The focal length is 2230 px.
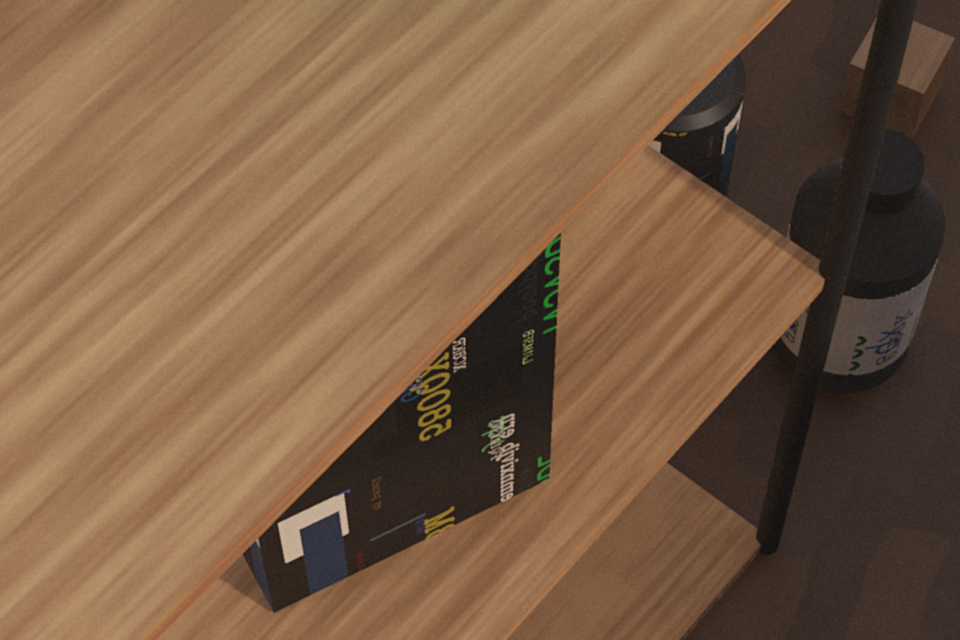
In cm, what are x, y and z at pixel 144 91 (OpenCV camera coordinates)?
(-7.5, -5.1, 49.9)

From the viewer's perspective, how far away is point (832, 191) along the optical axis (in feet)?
2.757

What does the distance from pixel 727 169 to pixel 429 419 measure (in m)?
0.304

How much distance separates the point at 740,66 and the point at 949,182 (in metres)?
0.173

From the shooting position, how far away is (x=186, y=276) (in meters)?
0.474

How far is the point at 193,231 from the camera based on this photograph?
1.575 feet

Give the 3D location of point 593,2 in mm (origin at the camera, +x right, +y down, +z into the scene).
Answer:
(26, -73, 512)

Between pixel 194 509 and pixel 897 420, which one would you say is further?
pixel 897 420

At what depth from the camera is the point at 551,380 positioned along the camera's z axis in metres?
0.615

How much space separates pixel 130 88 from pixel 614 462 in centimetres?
22.9

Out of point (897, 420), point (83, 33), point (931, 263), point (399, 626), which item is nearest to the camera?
point (83, 33)

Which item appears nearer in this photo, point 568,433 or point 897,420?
point 568,433

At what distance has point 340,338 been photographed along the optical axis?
46.6 centimetres

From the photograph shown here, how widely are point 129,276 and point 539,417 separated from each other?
0.605ft

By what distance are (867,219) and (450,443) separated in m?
0.274

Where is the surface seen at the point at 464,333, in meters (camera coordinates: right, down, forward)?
(-0.004, 0.003, 0.568)

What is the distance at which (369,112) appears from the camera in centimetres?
49.6

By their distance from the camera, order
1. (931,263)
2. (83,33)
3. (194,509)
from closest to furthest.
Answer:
(194,509), (83,33), (931,263)

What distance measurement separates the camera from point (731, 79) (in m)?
0.831

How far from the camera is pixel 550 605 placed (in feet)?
2.821

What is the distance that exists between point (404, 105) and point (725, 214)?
24.0cm

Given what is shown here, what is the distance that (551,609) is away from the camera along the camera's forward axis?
859 mm
